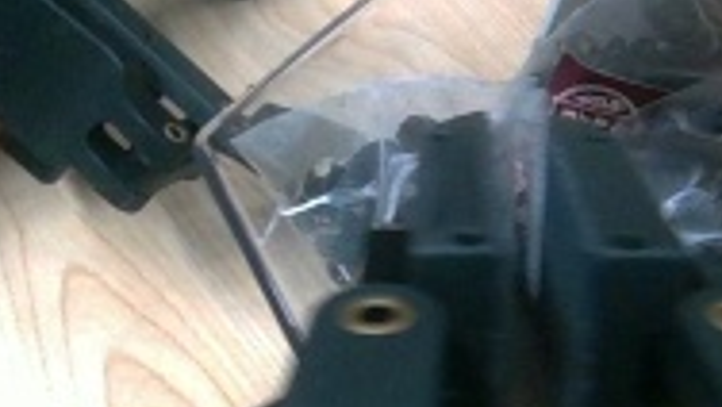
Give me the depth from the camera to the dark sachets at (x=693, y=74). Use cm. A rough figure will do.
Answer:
around 13 cm
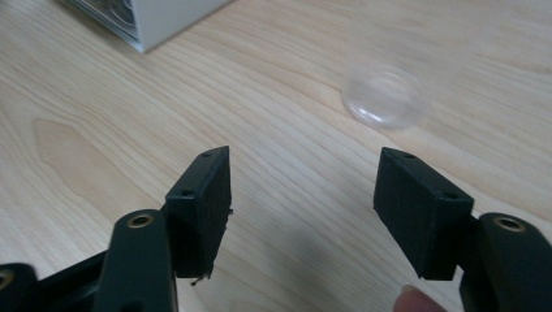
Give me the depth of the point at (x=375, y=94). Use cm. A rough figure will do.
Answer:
around 17 cm
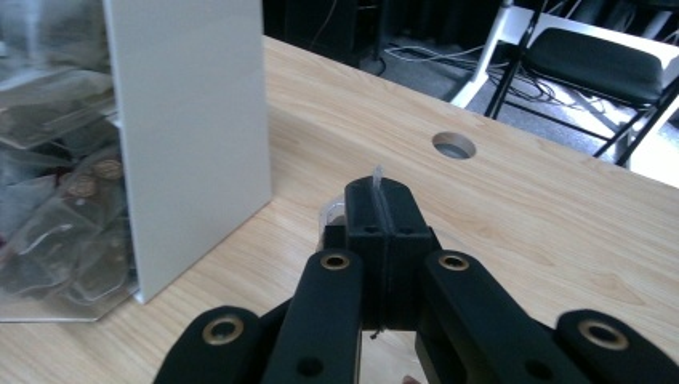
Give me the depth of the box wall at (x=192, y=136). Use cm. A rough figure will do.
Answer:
around 20 cm
